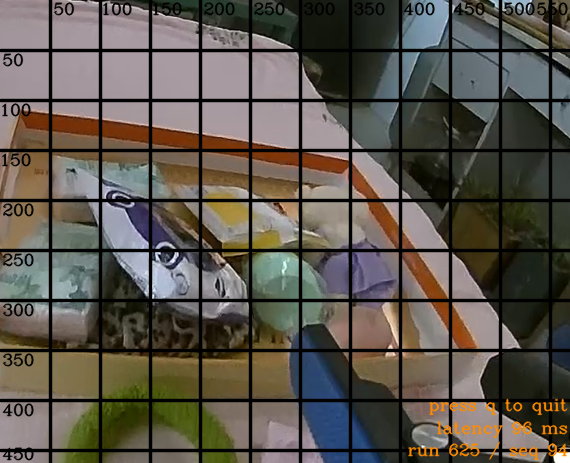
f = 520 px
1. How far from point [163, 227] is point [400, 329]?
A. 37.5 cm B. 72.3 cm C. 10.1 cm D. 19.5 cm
D
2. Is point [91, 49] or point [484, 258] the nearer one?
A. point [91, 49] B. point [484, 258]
A
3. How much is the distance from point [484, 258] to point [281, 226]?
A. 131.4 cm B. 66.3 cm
A
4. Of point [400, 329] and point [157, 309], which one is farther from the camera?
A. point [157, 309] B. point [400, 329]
B
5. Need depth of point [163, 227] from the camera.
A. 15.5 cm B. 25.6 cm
B
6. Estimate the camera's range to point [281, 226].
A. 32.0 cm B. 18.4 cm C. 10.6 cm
A
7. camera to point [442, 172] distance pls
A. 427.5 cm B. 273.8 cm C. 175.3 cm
C
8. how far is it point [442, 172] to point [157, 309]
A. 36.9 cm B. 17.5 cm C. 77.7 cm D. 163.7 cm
D
